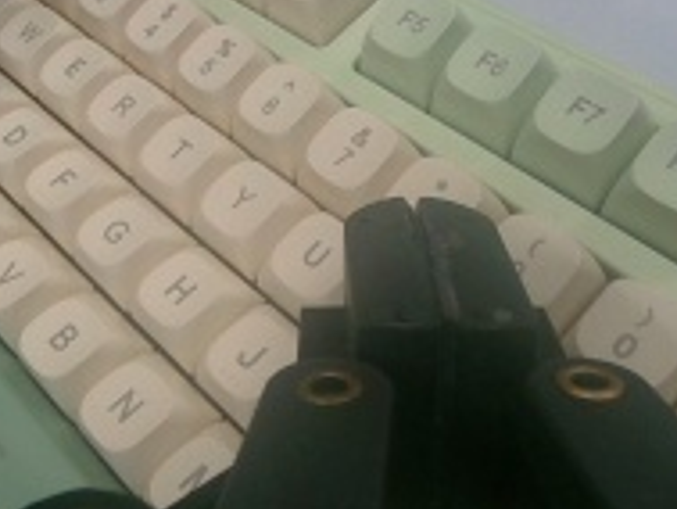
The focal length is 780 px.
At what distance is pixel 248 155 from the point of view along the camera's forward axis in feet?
0.487

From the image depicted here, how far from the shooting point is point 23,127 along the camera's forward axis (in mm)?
159

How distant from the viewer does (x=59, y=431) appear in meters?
0.125

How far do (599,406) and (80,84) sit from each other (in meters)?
0.130

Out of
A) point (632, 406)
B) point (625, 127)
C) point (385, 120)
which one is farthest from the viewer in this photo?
point (385, 120)

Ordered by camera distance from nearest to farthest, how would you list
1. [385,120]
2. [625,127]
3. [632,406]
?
[632,406] → [625,127] → [385,120]

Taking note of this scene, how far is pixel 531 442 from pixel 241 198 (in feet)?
0.263

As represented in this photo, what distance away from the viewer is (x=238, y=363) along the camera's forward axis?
0.121 meters

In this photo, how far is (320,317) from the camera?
0.291 ft

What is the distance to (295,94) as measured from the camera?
0.143 metres

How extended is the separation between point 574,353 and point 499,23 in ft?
0.220

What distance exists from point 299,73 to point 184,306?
0.049 metres

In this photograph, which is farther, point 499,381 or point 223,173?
point 223,173

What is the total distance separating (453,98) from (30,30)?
3.89 inches

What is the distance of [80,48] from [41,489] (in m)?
0.094

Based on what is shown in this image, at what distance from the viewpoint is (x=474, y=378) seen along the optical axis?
7.7 cm

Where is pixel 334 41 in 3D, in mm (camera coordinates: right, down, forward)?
(-1, -43, 159)

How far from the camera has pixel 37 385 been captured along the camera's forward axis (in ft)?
0.440

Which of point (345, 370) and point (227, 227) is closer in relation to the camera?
point (345, 370)

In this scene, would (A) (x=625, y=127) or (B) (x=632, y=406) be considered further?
(A) (x=625, y=127)

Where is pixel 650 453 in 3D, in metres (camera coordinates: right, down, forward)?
(0.026, 0.016, 0.063)

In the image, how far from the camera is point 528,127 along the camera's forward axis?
129 millimetres

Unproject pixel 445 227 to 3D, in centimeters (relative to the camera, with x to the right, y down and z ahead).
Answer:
(1.3, -0.3, 9.3)
